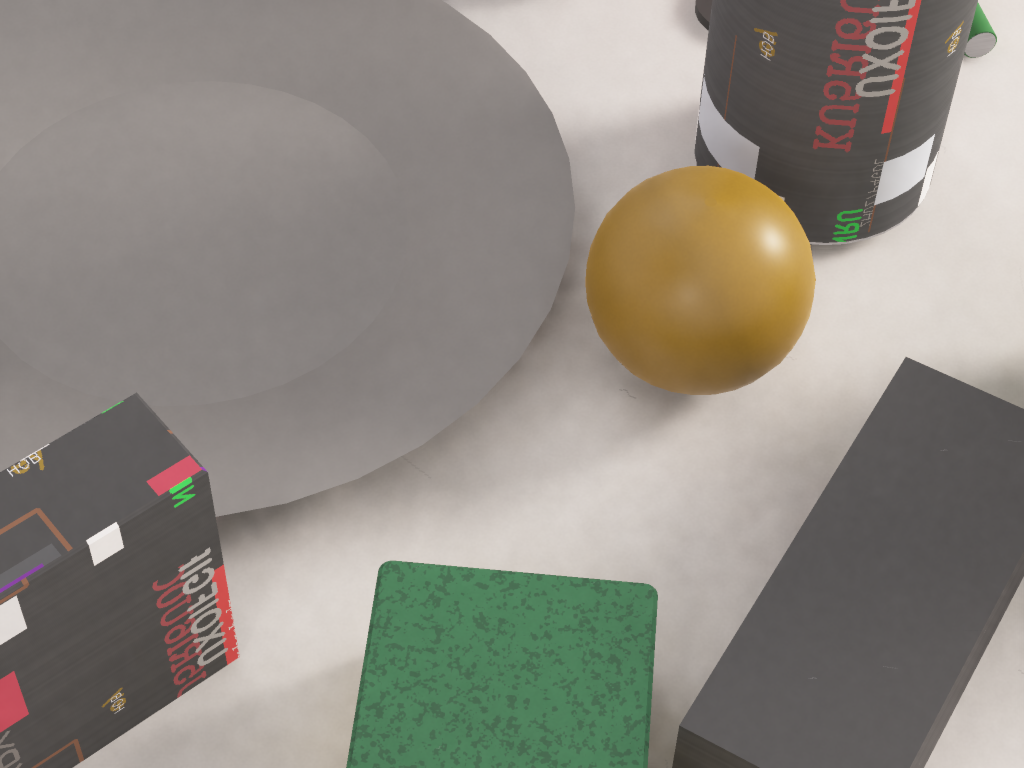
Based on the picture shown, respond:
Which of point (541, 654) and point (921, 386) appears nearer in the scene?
point (541, 654)

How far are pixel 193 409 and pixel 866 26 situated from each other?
18.9 centimetres

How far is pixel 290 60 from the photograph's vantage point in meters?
0.581

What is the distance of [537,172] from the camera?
54.4 cm

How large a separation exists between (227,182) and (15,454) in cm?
10.8

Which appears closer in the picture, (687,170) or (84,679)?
(84,679)

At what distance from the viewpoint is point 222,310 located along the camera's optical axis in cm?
52.7

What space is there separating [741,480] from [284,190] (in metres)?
0.151

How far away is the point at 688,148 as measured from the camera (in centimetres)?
57.2

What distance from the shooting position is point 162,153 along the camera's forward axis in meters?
0.562

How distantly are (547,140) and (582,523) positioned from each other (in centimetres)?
11.4

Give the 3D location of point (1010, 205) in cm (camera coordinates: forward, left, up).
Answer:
(56.1, -13.8, 4.9)

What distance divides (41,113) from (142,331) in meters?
0.085

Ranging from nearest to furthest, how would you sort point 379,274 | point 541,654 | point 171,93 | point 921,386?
point 541,654, point 921,386, point 379,274, point 171,93

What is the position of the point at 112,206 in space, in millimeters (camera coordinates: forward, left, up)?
(549, 108, 48)

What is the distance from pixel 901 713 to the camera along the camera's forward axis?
41.4 cm

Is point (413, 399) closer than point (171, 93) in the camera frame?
Yes

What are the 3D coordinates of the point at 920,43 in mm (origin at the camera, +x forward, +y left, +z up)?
(493, -99, 83)

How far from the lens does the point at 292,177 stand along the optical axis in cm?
55.7

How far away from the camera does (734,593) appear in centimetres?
48.2

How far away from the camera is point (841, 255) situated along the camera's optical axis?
0.549 meters

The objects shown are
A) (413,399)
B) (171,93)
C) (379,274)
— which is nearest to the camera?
(413,399)

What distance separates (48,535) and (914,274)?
25.4 centimetres
